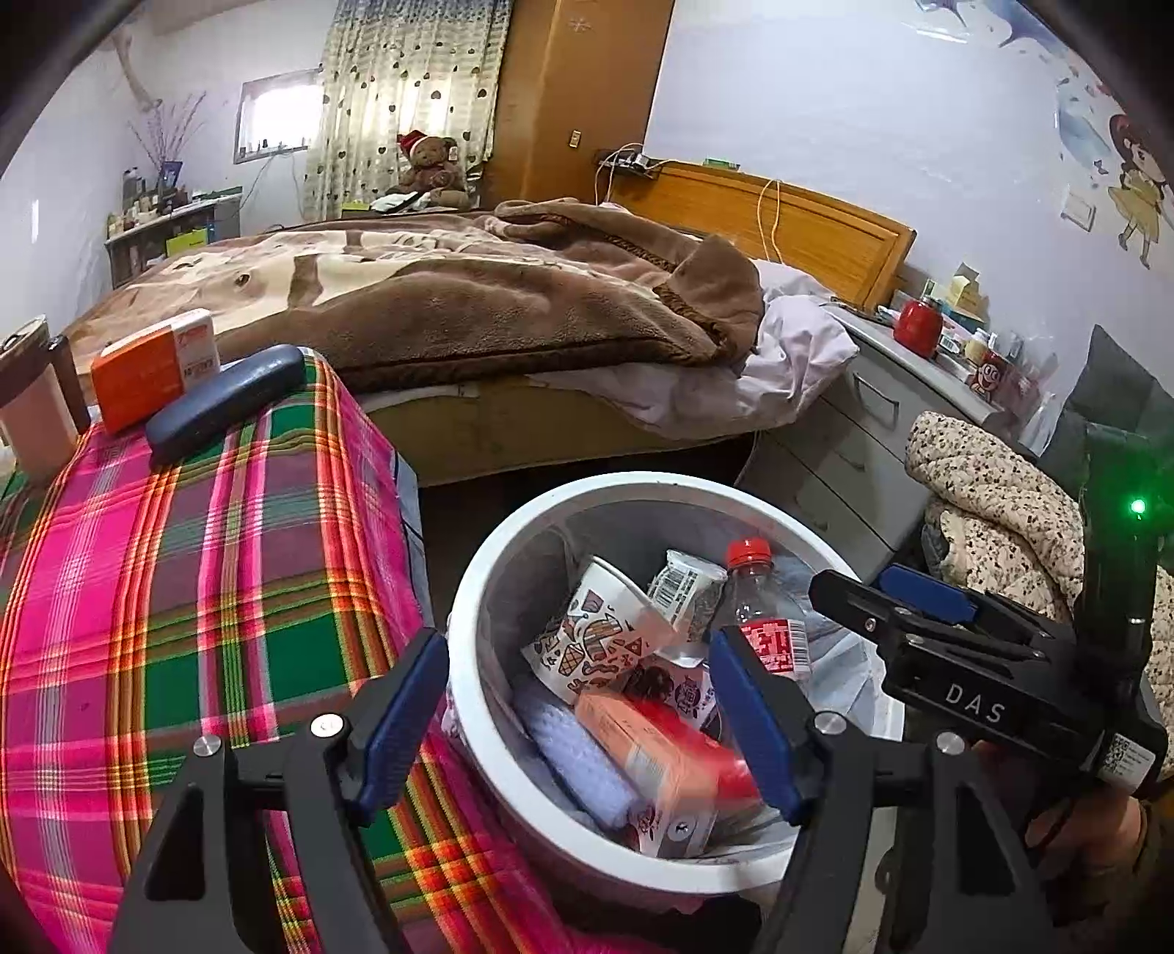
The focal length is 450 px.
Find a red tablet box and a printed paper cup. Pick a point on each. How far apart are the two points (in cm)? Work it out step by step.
Red tablet box: pixel (660, 764), depth ≈ 18.0 cm
Printed paper cup: pixel (593, 631), depth ≈ 24.8 cm
Gap in the image plane ≈ 5.6 cm
Depth gap = 24.8 - 18.0 = 6.8 cm
Distance = √(gap in the image plane² + depth gap²) = √(5.6² + 6.8²) = 8.8 cm
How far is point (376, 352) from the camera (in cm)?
51.4
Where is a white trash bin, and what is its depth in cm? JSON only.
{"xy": [469, 631], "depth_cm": 18.3}
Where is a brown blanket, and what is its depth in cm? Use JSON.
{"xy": [454, 307], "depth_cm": 55.0}
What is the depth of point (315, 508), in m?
0.220
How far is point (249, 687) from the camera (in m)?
0.141
